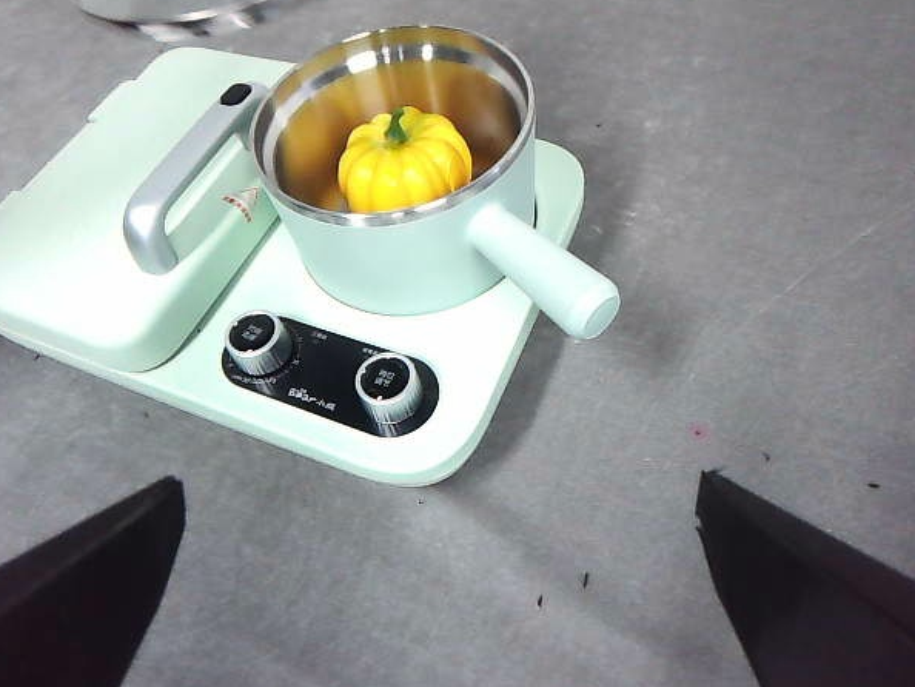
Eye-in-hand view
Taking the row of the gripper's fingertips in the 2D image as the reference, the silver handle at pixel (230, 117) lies above it.
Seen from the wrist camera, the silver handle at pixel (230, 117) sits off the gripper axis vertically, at 0.04 meters up.
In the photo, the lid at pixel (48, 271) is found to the left of the gripper.
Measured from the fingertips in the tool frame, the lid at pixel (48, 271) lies 0.24 meters left, 0.05 meters down and 0.30 meters forward.
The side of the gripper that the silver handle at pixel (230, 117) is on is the left.
